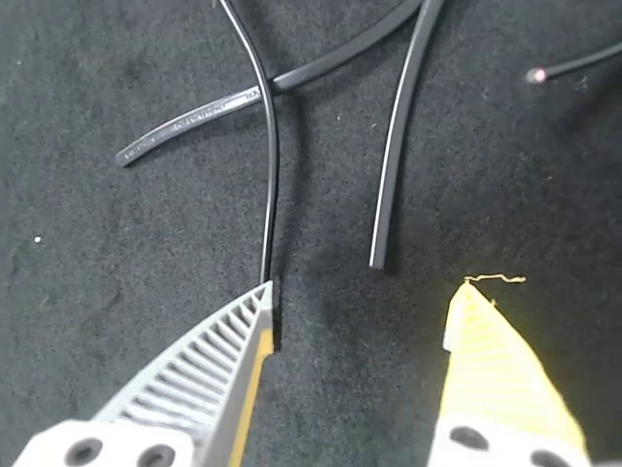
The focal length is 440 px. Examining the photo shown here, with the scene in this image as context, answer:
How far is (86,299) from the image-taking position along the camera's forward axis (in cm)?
17.4

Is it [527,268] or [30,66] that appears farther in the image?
[30,66]

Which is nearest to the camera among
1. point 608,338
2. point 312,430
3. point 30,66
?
point 608,338

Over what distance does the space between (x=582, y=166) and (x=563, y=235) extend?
0.020 metres

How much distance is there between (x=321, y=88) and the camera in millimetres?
147

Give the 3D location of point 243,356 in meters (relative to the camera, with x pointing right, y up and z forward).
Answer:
(-0.014, -0.025, 0.092)

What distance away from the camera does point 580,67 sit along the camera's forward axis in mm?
126

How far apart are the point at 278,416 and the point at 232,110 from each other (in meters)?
0.108

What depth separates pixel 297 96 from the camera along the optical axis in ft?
0.490

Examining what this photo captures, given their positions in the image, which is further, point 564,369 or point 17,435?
point 17,435

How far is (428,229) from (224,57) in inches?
3.67

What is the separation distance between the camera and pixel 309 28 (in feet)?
0.486

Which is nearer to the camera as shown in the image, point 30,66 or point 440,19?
point 440,19

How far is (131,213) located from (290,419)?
0.314 ft

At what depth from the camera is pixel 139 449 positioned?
6.6cm

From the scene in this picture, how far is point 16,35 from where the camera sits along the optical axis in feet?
0.600

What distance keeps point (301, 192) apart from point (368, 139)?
0.092 feet

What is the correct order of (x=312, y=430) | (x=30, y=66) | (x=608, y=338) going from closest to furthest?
(x=608, y=338) < (x=312, y=430) < (x=30, y=66)

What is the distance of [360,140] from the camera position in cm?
14.3

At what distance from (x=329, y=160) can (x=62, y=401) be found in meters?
0.144

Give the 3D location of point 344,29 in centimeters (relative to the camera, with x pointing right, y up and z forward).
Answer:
(1.2, 6.7, 14.5)

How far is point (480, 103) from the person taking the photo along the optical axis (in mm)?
133

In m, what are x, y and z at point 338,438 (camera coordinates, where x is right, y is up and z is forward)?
(0.010, -0.068, 0.146)
